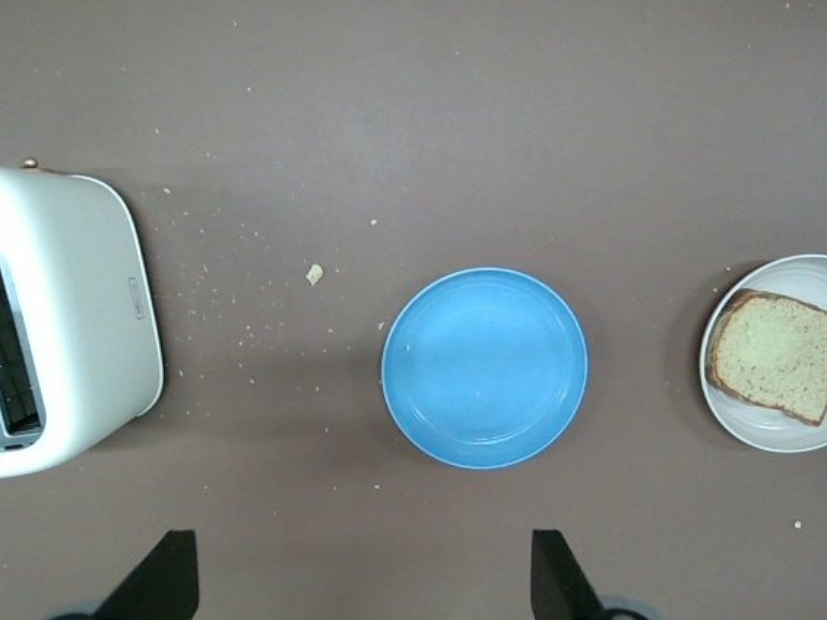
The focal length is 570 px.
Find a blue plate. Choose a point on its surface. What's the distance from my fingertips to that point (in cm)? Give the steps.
Where the fingertips would meet: pixel (366, 542), depth ≈ 16.4 cm
Blue plate: pixel (482, 361), depth ≈ 56.1 cm
Forward = object depth - fingertip depth = 56.1 - 16.4 = 39.7 cm
Right of the fingertips ≈ 9.0 cm
Down from the fingertips ≈ -2.9 cm
Distance = √(forward² + right² + down²) = √(39.7² + 9.0² + (-2.9)²) = 40.8 cm
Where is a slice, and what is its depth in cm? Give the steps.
Position in the image: (782, 351)
Edge pixels: (761, 405), (799, 302)
Span in the image = √((799 - 761)² + (405 - 302)²) = 110 px
True span ≈ 10.6 cm
Depth = focal length × true span / span in the image = 570 × 10.6 / 110 = 54.9 cm
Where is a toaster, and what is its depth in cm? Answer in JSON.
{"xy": [35, 249], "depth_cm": 38.3}
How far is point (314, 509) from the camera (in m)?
0.59
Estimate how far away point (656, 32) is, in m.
0.52
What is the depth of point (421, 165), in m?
0.53
